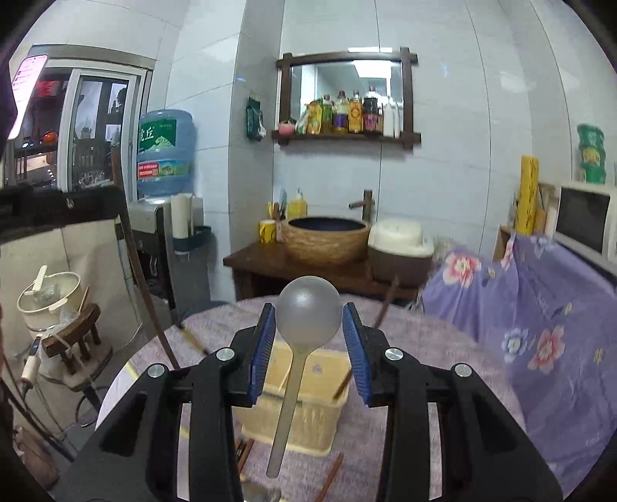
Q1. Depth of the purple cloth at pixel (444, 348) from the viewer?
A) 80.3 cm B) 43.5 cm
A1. B

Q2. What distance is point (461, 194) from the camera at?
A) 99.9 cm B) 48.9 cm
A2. A

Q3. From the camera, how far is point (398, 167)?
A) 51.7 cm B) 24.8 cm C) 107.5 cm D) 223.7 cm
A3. C

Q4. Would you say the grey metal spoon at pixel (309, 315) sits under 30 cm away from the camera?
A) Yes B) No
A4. A

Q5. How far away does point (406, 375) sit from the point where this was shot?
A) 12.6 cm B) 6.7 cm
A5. B

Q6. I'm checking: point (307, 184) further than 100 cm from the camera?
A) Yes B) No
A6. A

